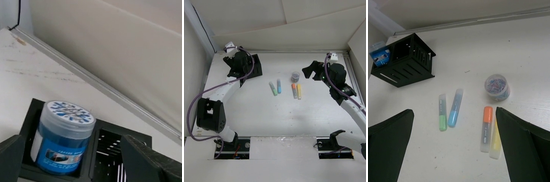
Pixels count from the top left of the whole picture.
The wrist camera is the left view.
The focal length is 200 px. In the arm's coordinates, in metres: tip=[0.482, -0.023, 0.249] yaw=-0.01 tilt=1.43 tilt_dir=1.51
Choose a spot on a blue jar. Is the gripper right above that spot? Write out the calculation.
Blue jar: at (63, 137)
Spot straight below the gripper: (47, 173)
Error right in the image ≈ 0.008 m
Error up in the image ≈ 0.029 m
Image right, in the arm's axes = (cos(yaw), sin(yaw)) = (cos(-0.01), sin(-0.01)) = (1.000, -0.010)
Image up, in the arm's axes = (-sin(yaw), cos(yaw)) = (0.010, 1.000)
Move = error right × image right + error up × image up = 0.008 × (1.000, -0.010) + 0.029 × (0.010, 1.000) = (0.008, 0.029) m
New position = tip + move = (0.482, -0.023) + (0.008, 0.029) = (0.490, 0.006) m
Distance to move = √(0.008² + 0.029²) = 0.030 m
Lined up (within 0.02 m)? 0.030 ≥ 0.02, so no
